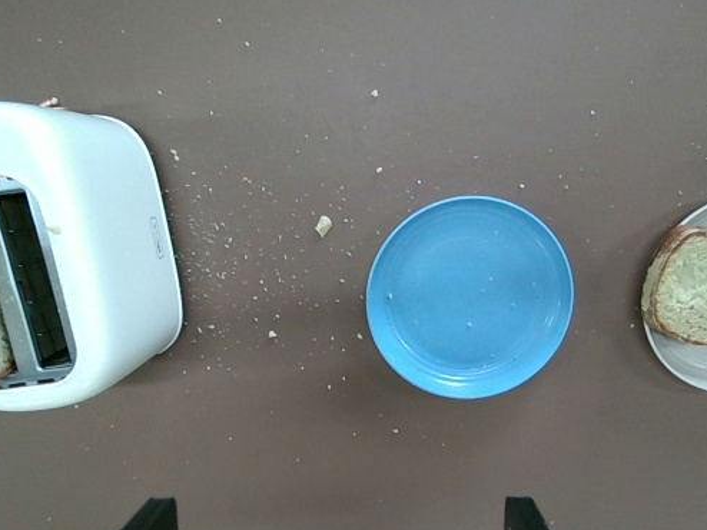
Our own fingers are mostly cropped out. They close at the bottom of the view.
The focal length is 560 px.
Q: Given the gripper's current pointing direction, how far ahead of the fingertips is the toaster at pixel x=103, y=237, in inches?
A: Close to 10 in.
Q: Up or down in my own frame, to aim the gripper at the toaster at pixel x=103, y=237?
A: It's up in the gripper's frame.
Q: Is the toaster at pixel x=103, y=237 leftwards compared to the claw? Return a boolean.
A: true
